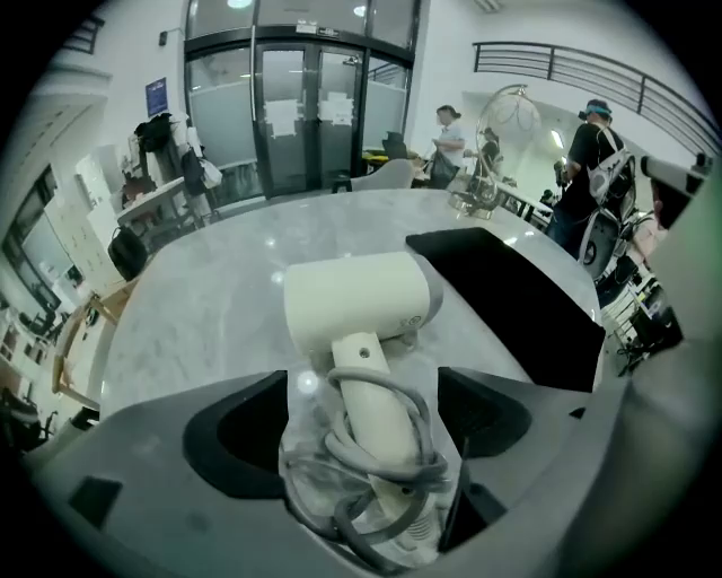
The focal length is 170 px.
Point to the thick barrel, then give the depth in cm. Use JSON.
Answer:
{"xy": [355, 299], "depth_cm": 10.6}

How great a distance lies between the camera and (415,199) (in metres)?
0.460

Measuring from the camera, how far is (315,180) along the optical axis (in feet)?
8.567

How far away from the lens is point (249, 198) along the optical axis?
2.283m

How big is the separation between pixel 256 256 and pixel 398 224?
10.35 inches

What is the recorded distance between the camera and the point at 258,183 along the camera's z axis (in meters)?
2.202

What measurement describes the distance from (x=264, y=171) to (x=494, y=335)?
3189mm

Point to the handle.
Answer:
(363, 390)

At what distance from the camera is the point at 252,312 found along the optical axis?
16.5cm

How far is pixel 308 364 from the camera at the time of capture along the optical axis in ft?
0.447

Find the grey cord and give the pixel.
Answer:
[386, 467]

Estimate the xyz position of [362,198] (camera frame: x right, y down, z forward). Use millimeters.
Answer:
(-6, -242, 425)

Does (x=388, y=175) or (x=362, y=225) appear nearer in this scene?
(x=362, y=225)

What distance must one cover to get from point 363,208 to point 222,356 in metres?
0.373

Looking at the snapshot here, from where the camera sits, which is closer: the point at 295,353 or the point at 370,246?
the point at 295,353

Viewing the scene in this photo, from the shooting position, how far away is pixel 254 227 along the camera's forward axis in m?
0.291

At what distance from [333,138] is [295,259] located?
3.162 m

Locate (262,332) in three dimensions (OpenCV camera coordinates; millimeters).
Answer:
(-101, 44, 151)

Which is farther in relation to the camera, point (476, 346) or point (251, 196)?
point (251, 196)

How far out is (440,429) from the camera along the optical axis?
0.104 metres
